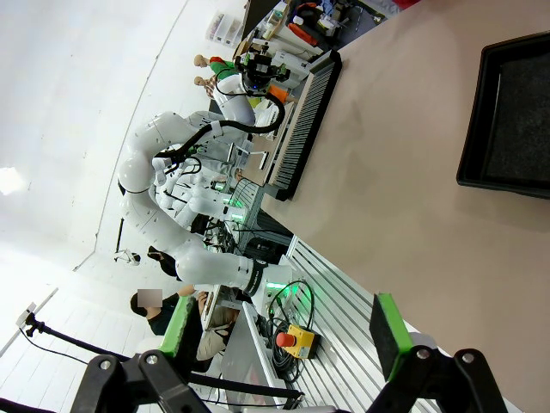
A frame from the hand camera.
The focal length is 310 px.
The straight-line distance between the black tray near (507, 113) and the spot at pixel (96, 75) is 5.63 meters.
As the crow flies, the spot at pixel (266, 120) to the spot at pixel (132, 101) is 3.35 meters.
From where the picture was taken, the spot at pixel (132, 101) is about 4.56 meters away.
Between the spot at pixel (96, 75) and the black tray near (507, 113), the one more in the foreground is the black tray near (507, 113).
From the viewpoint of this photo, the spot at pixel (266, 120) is 2.41 meters away.
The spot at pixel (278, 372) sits 0.87 meters from the camera.
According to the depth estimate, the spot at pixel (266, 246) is 2.41 meters from the camera.
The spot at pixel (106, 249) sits 5.01 meters from the camera.
